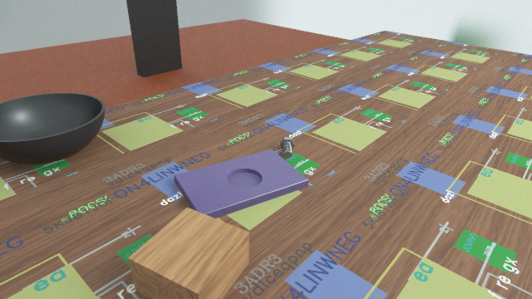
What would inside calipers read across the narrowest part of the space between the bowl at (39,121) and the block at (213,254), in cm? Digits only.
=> 17
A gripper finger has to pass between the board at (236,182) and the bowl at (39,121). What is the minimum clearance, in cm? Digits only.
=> 11
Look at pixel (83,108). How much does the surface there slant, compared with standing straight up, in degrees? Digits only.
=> 25
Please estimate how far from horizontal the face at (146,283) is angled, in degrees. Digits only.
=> 90
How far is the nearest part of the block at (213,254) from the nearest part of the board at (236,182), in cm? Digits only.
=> 2
